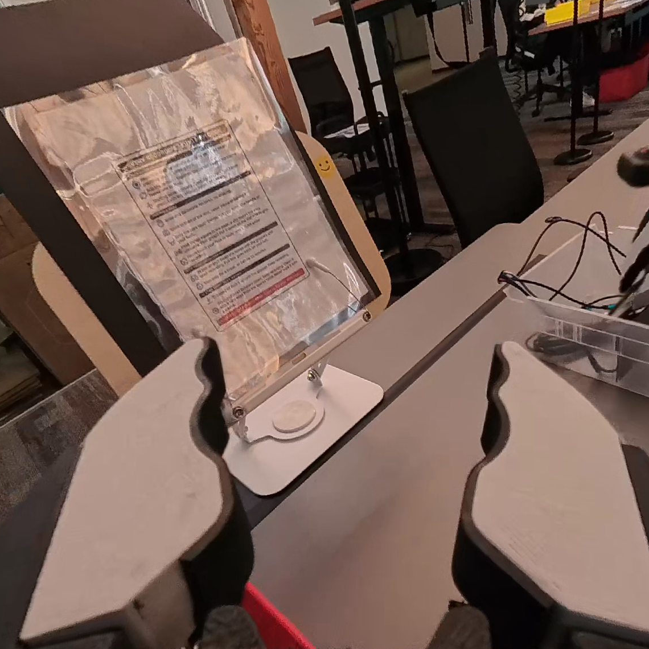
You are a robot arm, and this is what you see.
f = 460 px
Q: Of the grey table at [373, 534] and the spot at pixel [312, 488], which has the smaller depth?
A: The grey table at [373, 534]
Q: Give the depth of the spot at pixel [375, 348] relative to the camera. Report lengths in inches.
A: 29.1 in
Q: Say the depth of the black chair at [473, 144]. Report lengths in inches.
A: 46.4 in
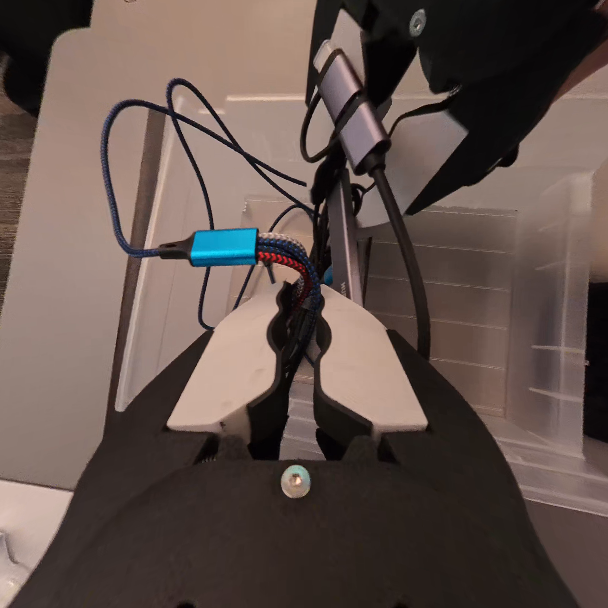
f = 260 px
Q: Of the blue metal splitter at [225, 246] and the pale tabletop at [66, 230], which has the smaller depth?
A: The blue metal splitter
Q: Give the depth of the grey adapter plug at [352, 115] relative to the camera. Report lengths in inches.
A: 3.9 in
Q: Say the depth of the spot at pixel [556, 12]. Report lengths in inches.
A: 2.5 in
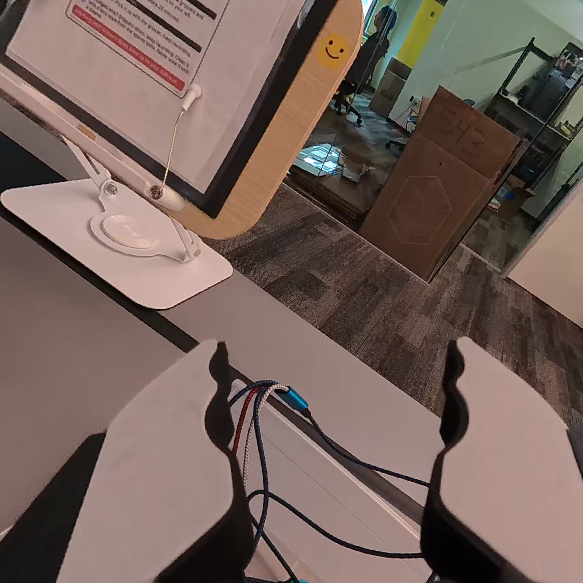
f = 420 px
Q: Of the cardboard box at [436, 194] and the white-footed document stand at [145, 27], which has the smaller depth?
A: The white-footed document stand
Q: Give the depth of the spot at pixel [516, 323] relative to the camera. Report lengths in inches.
A: 115.9 in
Q: Say the depth of the spot at pixel [502, 302]. Report lengths in inches.
A: 123.4 in
